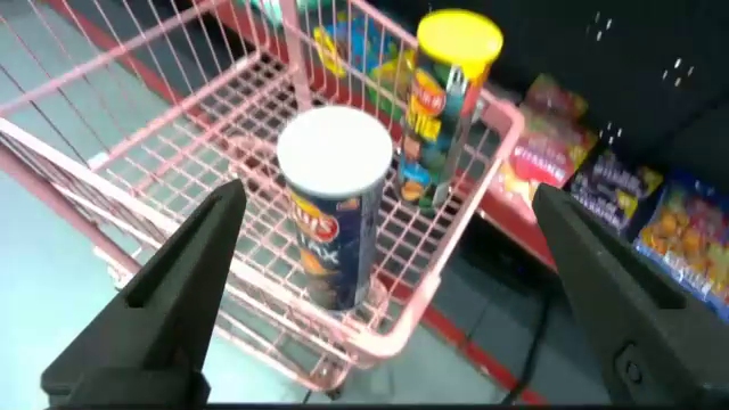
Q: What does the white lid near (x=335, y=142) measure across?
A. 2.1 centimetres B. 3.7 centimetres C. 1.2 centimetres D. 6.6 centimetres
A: D.
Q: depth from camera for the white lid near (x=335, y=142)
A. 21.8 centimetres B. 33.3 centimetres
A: A.
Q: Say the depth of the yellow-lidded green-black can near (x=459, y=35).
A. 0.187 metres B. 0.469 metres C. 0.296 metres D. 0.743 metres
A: C.
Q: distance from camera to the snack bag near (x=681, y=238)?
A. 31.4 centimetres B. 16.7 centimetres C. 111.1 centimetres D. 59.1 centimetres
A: D.
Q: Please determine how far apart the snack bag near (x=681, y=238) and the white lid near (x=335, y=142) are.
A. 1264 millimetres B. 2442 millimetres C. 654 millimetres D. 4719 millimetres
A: C.
